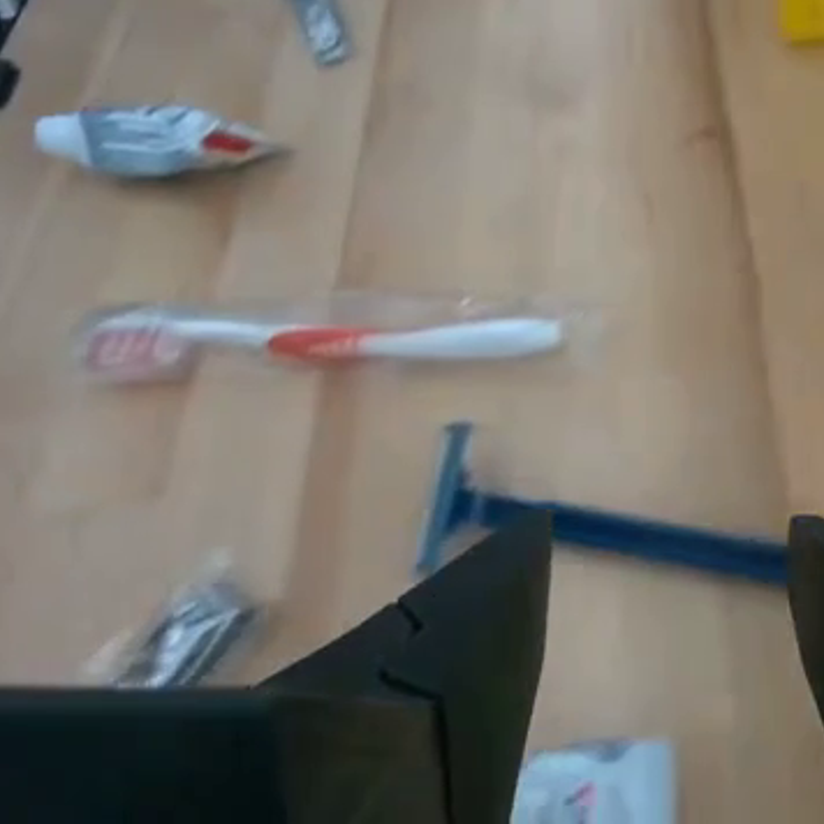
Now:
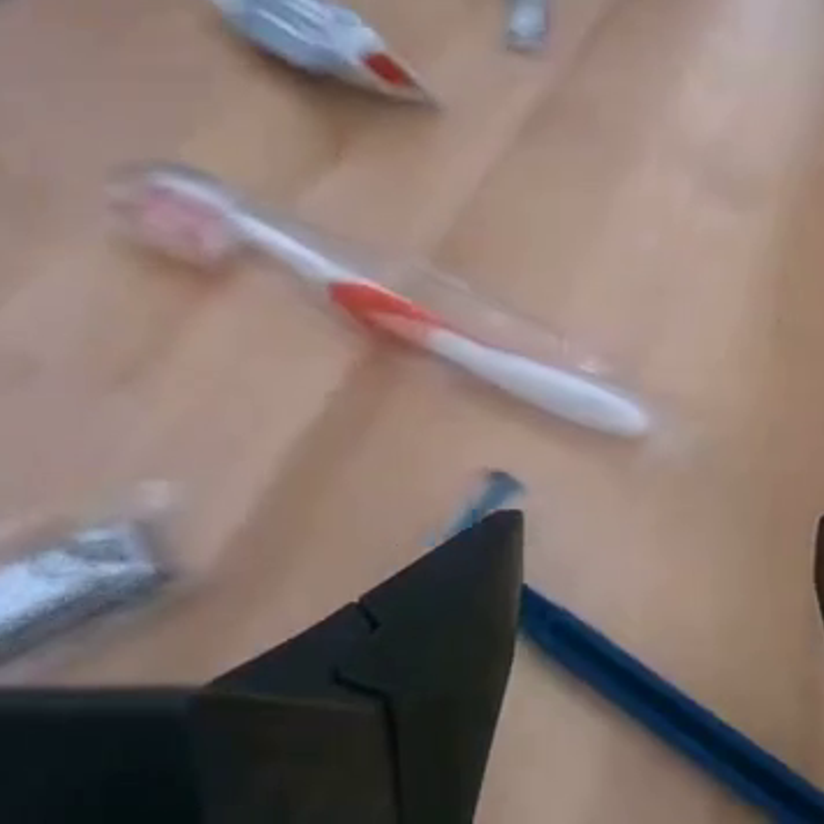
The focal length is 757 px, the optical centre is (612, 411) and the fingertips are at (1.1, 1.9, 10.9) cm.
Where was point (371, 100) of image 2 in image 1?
[231, 172]
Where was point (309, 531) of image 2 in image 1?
[340, 533]
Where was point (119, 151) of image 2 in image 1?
[56, 316]
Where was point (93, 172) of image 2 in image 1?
[49, 343]
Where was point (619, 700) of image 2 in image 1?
[620, 547]
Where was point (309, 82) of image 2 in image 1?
[173, 182]
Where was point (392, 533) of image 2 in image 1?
[402, 506]
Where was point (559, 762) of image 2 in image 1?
[591, 618]
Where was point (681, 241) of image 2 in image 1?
[534, 162]
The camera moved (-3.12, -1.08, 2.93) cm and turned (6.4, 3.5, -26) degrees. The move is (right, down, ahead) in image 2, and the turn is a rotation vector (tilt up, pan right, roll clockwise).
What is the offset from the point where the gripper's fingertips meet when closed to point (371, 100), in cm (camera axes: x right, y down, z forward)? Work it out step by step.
Match in image 1: (231, 172)
Lens distortion: small
Without the rotation = (231, 172) rotated by (-6.4, -3.5, 26) degrees = (314, 105)
Parallax in x = 314 - 371 = -57 px
Pixels from centre = 314 - 612 = -298 px
Depth = (focal length * move right - pixels from centre * move ahead) / parallax = (757 * (-3.12) - (-298) * 2.93) / (-57) = (-2361.84 - (-873.14)) / (-57) = -1488.7 / (-57) = 26.1 cm
Right of the camera = (x - centre x) * depth / focal length = (371 - 612) * 26.1 / 757 = -8.3 cm
Down from the camera = (y - centre y) * depth / focal length = (100 - 411) * 26.1 / 757 = -10.7 cm
Offset = (right, down, depth) - fingertips = (-8.3, -10.7, 26.1) - (1.1, 1.9, 10.9) = (-9.4, -12.6, 15.2) cm
Would the fingertips close on that exact spot? no
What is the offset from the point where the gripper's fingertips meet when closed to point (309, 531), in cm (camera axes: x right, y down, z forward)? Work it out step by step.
Match in image 1: (340, 533)
Lens distortion: small
Without the rotation = (340, 533) rotated by (-6.4, -3.5, 26) degrees = (237, 474)
Parallax in x = 237 - 309 = -72 px
Pixels from centre = 237 - 612 = -375 px
Depth = (focal length * move right - pixels from centre * move ahead) / parallax = (757 * (-3.12) - (-375) * 2.93) / (-72) = (-2361.84 - (-1098.75)) / (-72) = -1263.09 / (-72) = 17.5 cm
Right of the camera = (x - centre x) * depth / focal length = (309 - 612) * 17.5 / 757 = -7.0 cm
Down from the camera = (y - centre y) * depth / focal length = (531 - 411) * 17.5 / 757 = 2.8 cm
Offset = (right, down, depth) - fingertips = (-7.0, 2.8, 17.5) - (1.1, 1.9, 10.9) = (-8.1, 0.9, 6.6) cm
Would the fingertips close on that exact spot? no
